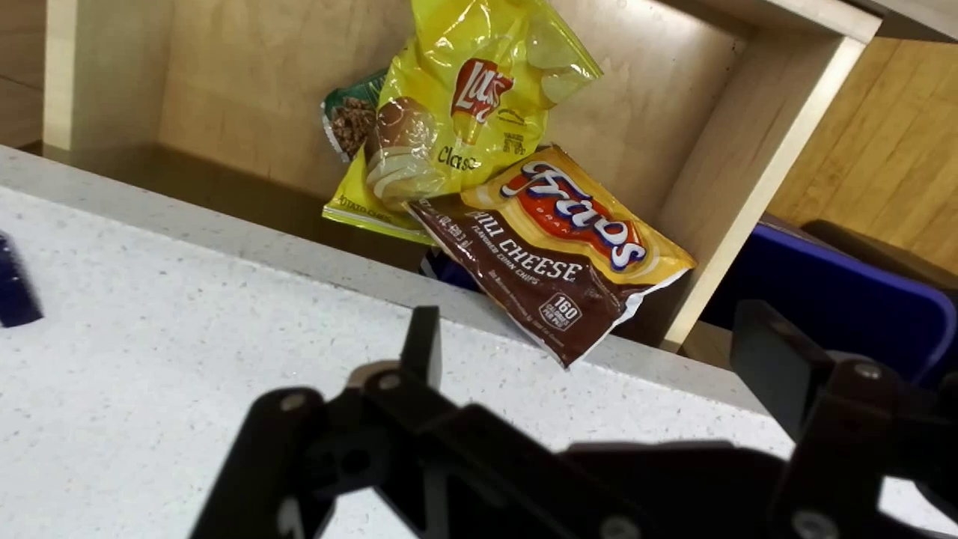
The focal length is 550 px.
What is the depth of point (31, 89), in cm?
36.8
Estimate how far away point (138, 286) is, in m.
0.243
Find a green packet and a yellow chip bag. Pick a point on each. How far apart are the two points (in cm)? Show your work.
Green packet: at (350, 102), depth ~ 34.2 cm
Yellow chip bag: at (494, 61), depth ~ 30.9 cm
Gap in the image plane ~ 9.0 cm
Depth gap = 34.2 - 30.9 = 3.3 cm
Distance = sqrt(gap in the image plane**2 + depth gap**2) = sqrt(9.0**2 + 3.3**2) = 9.6 cm
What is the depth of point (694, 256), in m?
0.330
